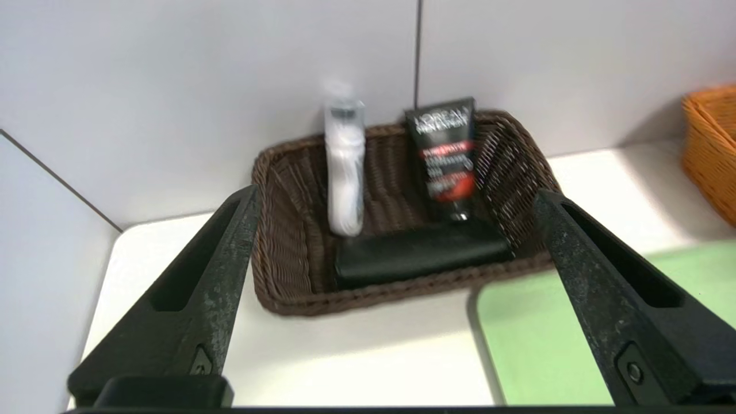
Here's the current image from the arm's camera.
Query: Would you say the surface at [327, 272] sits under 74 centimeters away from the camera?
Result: yes
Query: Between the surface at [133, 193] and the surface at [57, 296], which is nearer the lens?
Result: surface at [57, 296]
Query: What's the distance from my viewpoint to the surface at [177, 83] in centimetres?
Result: 34.5
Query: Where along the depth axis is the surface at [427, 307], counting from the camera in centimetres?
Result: 40.5
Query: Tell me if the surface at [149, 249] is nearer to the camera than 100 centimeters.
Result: yes
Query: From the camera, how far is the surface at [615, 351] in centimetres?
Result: 8.2
